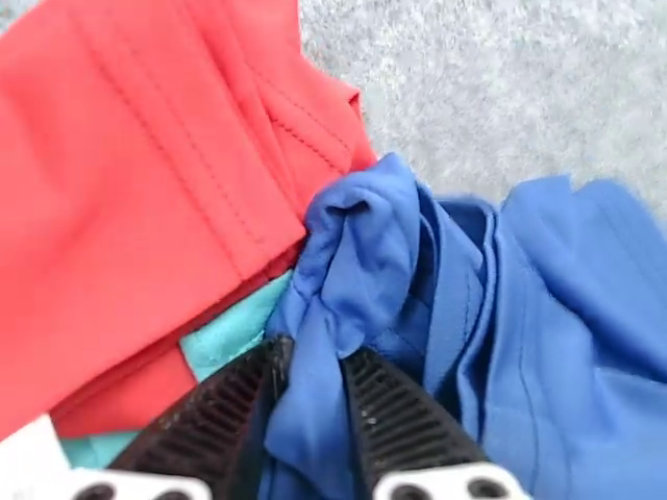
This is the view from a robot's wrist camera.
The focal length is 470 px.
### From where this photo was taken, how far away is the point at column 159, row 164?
The point at column 159, row 164 sits about 5.1 in away.

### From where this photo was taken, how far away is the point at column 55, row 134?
The point at column 55, row 134 sits about 4.9 in away.

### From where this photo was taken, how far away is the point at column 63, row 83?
The point at column 63, row 83 sits about 4.9 in away.

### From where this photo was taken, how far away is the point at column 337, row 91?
The point at column 337, row 91 sits about 6.2 in away.

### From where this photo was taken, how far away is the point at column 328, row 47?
The point at column 328, row 47 sits about 6.9 in away.

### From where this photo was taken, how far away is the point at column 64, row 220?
The point at column 64, row 220 sits about 4.9 in away.

